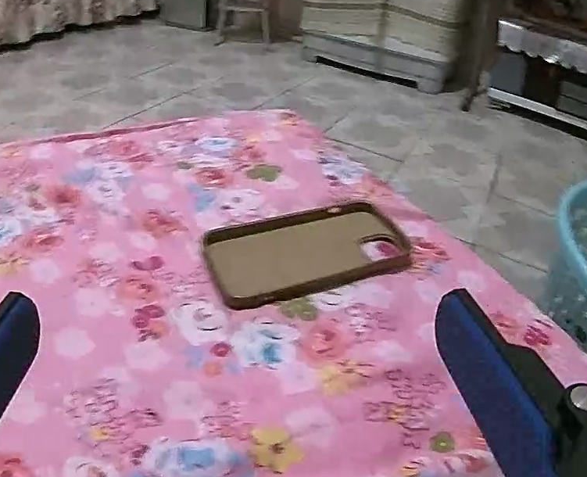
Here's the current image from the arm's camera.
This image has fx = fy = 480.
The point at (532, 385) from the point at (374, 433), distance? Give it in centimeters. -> 17.1 cm
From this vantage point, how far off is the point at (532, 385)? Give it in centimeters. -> 7.8 cm
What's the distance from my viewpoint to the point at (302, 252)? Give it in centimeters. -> 35.4 cm
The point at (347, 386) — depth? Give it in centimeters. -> 25.8 cm
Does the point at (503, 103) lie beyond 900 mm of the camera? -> yes
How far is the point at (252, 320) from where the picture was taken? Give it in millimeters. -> 295 mm
